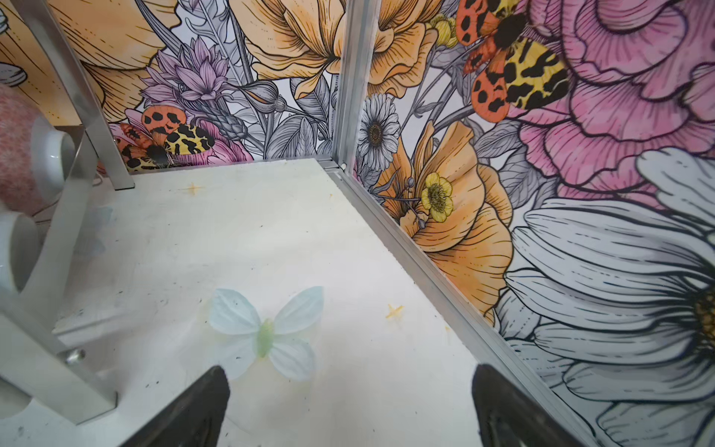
[request] Is the distance from the camera to the surface at [143, 105] greater than the distance to the surface at [568, 204]? Reply YES or NO.
[reply] YES.
[request] depth from camera for the surface at [383, 117]
[reply] 420mm.
[request] Of the surface at [368, 376] and the surface at [503, 399], which is a longer way from the camera?
[reply] The surface at [368, 376].
[request] Tell me the distance from the viewpoint to the surface at [366, 60].
[reply] 414mm.
[request] What distance is the surface at [214, 141] from the camera at?
[reply] 412mm.
[request] Distance from the surface at [214, 141] to the surface at [568, 204]?
[reply] 476mm.
